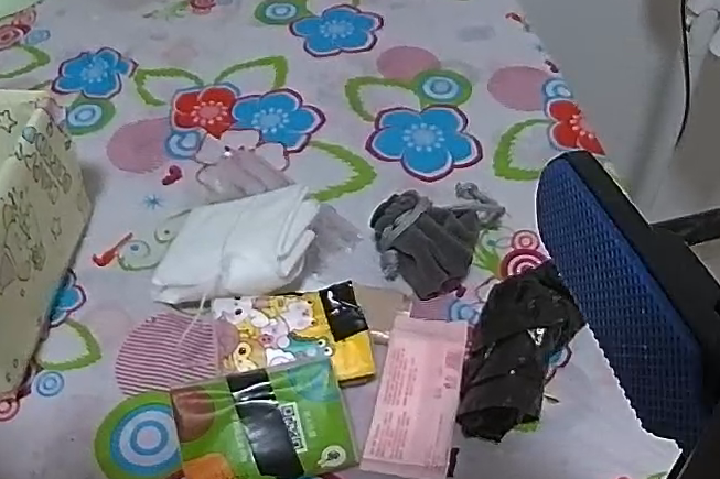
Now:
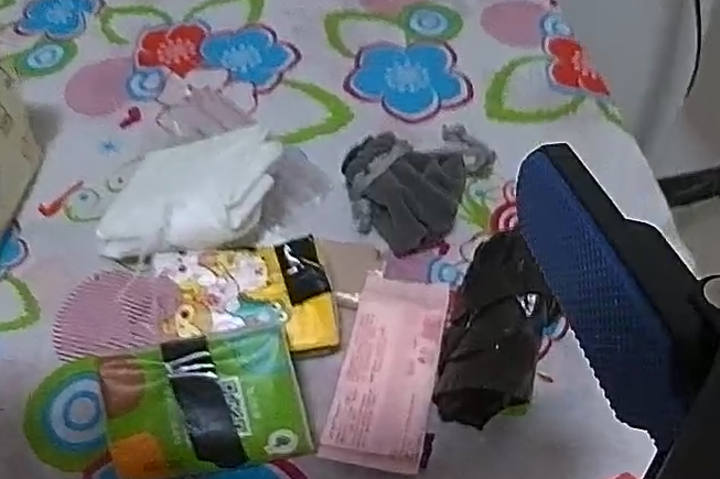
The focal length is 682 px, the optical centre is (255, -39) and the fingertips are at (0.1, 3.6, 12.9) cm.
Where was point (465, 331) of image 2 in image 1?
[484, 360]
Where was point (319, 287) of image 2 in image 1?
[358, 326]
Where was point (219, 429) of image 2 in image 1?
[279, 448]
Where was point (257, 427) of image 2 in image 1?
[312, 445]
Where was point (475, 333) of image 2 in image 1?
[493, 361]
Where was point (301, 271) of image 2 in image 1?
[342, 312]
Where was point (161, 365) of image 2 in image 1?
[228, 394]
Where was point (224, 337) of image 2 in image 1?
[280, 369]
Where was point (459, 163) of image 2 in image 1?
[473, 217]
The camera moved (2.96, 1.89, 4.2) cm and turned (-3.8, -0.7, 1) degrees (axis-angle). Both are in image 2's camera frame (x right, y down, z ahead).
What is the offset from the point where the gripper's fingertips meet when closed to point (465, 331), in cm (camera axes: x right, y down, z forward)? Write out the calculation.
Match in image 1: (484, 360)
Lens distortion: too large to triangulate
Depth by eye ~ 23.7 cm
Right of the camera ~ 8.5 cm
Down from the camera ~ 15.0 cm
From the fingertips = (right, down, depth) - fingertips = (8.5, 15.0, 23.7) - (0.1, 3.6, 12.9) = (8.4, 11.4, 10.8) cm
Is that point where the fingertips would close? no
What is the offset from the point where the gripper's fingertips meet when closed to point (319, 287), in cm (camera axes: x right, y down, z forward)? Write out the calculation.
Match in image 1: (358, 326)
Lens distortion: too large to triangulate
Depth by eye ~ 26.0 cm
Right of the camera ~ 2.7 cm
Down from the camera ~ 13.6 cm
From the fingertips = (right, down, depth) - fingertips = (2.7, 13.6, 26.0) - (0.1, 3.6, 12.9) = (2.6, 10.0, 13.1) cm
Is that point where the fingertips would close? no
